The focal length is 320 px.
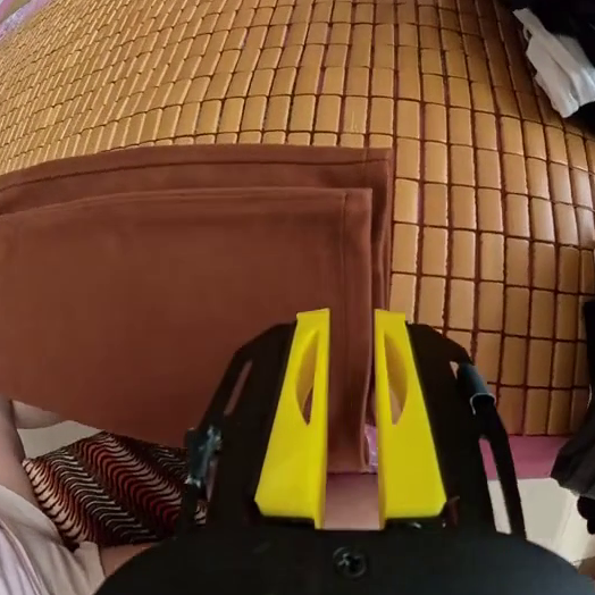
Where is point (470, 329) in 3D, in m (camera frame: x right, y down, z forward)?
(0.125, 0.023, 0.209)

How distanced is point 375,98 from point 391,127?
3.3 centimetres

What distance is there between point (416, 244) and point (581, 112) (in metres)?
0.211

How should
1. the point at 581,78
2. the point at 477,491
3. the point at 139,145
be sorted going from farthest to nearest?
the point at 139,145, the point at 581,78, the point at 477,491

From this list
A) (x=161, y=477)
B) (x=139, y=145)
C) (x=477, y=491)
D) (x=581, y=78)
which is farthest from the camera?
(x=161, y=477)

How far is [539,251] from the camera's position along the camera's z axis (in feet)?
0.653

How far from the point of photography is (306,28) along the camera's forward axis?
0.268 m

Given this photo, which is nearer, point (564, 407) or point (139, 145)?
point (564, 407)

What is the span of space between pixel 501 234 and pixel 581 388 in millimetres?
144

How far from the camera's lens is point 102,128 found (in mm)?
312

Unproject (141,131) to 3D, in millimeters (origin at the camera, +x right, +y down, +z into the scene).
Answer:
(-167, -170, 293)

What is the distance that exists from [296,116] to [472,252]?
184mm

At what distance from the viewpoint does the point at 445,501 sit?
52mm

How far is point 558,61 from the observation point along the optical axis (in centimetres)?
16.5

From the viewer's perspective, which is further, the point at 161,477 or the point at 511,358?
the point at 161,477

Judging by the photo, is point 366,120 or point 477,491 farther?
point 366,120

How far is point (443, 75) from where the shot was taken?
0.232 metres

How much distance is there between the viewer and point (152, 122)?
0.947ft

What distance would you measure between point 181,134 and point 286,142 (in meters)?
0.108

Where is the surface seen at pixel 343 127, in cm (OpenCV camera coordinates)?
(3.4, -14.1, 24.3)

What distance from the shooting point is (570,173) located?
0.197 m

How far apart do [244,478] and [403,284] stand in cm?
19.1

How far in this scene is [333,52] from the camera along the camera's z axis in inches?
10.10
